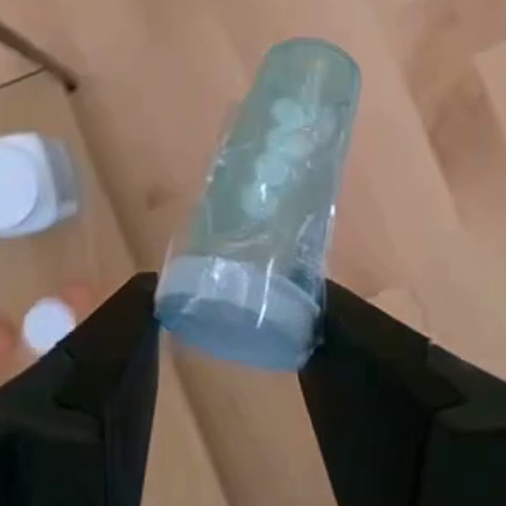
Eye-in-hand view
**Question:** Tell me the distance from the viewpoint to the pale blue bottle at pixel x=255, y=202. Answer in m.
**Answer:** 0.095 meters

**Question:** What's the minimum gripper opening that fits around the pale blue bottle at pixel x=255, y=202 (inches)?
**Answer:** 1.0 inches

